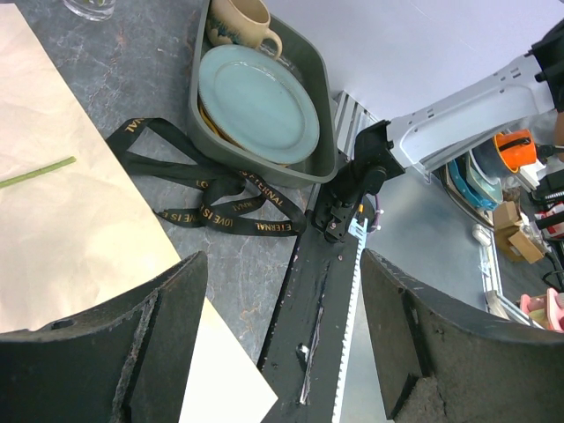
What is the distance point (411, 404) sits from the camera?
0.089 metres

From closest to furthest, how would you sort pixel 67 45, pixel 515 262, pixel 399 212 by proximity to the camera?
pixel 67 45 → pixel 399 212 → pixel 515 262

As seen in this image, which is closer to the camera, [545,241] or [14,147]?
[14,147]

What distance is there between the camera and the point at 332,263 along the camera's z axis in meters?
0.549

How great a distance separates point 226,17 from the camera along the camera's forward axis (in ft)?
1.777

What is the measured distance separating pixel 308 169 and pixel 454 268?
42.3 cm

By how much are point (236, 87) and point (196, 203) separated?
20.8cm

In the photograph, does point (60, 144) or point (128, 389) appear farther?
point (60, 144)

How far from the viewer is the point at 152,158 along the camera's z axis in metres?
0.444

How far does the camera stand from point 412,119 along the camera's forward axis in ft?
1.596

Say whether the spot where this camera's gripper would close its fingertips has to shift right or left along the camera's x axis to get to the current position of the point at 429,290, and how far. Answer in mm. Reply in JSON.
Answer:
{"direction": "right", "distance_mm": 42}

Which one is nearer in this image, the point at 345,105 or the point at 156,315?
the point at 156,315

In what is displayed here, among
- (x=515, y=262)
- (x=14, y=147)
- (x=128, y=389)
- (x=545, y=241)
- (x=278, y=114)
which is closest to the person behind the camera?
(x=128, y=389)

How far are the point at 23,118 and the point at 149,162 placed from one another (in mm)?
135

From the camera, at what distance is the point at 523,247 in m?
2.829

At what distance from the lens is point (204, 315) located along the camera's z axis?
15.55 inches

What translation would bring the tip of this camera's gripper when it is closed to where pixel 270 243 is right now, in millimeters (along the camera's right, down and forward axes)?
(-22, 25, 348)

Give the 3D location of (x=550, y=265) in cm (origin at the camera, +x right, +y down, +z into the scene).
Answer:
(244.5, 48.8, 316.7)

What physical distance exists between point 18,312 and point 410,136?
0.489 m

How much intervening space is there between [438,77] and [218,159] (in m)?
0.549

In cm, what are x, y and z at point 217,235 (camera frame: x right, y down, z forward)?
(-9.1, 2.9, 45.1)

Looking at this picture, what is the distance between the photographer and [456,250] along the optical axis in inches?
31.51

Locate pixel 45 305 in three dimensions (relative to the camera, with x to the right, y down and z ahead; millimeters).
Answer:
(-218, 83, 308)

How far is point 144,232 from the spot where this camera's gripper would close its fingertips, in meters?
0.289

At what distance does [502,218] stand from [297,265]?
2893 mm

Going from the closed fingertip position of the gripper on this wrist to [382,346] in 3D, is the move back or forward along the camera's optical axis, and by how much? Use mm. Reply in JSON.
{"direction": "back", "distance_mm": 34}

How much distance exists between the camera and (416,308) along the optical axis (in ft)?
0.283
